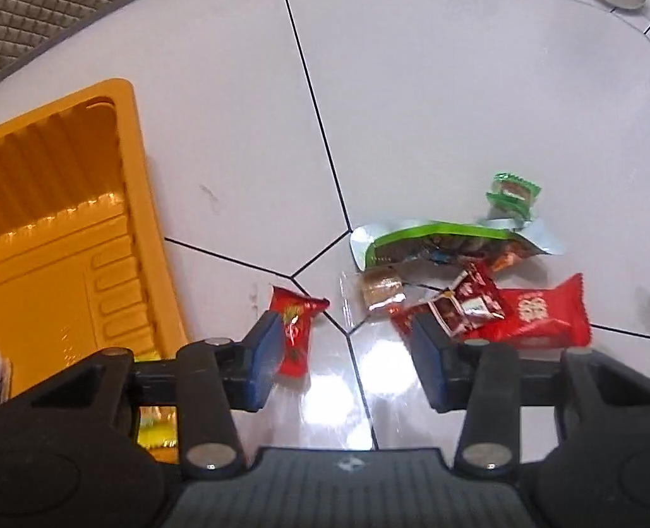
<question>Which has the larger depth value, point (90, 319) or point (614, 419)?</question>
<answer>Point (90, 319)</answer>
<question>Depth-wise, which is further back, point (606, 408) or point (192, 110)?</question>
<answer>Point (192, 110)</answer>
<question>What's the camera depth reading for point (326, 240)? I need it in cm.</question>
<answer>27.0 centimetres</answer>
